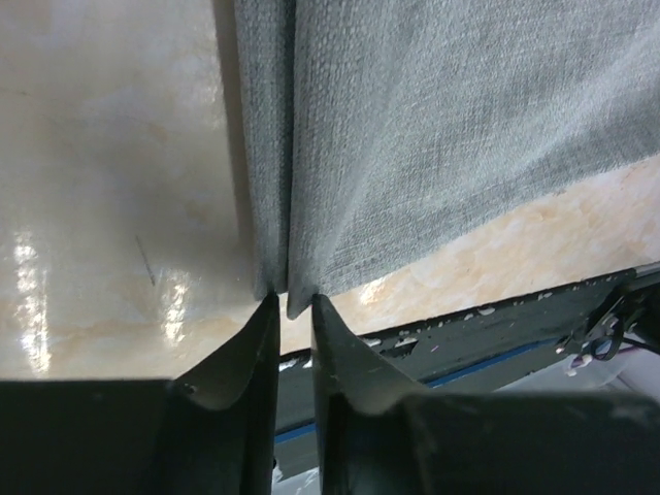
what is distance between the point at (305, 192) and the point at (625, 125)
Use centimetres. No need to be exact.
about 16 centimetres
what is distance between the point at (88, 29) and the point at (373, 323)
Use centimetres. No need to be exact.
about 17 centimetres
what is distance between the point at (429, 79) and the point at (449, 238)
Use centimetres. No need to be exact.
about 7 centimetres
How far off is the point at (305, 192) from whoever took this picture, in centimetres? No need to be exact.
about 12 centimetres
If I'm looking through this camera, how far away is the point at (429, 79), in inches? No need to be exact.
about 5 inches
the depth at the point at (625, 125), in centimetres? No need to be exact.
about 20 centimetres
